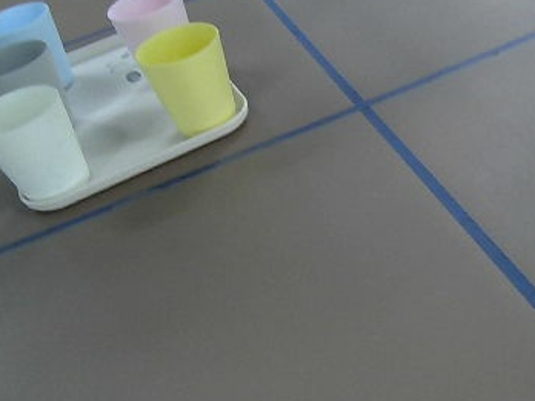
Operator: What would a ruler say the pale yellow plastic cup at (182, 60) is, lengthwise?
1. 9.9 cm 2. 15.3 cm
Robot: 1. 9.9 cm
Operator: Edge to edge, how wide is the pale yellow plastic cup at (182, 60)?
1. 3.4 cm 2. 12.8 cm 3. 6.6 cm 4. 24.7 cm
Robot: 3. 6.6 cm
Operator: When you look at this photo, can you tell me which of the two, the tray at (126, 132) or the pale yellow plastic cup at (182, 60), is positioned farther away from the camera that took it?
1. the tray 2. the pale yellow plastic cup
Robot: 1. the tray
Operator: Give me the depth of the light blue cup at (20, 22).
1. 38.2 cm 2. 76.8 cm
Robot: 2. 76.8 cm
